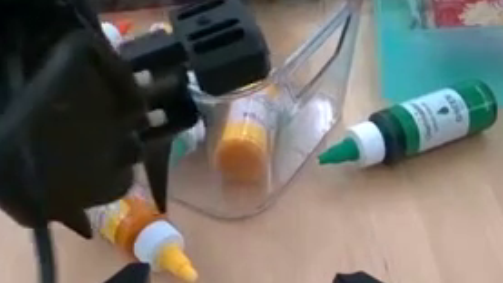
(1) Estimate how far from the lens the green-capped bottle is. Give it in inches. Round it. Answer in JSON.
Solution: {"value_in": 15}
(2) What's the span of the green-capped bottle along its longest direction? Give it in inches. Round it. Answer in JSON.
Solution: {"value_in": 5}
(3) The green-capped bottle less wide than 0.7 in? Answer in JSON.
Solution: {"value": false}
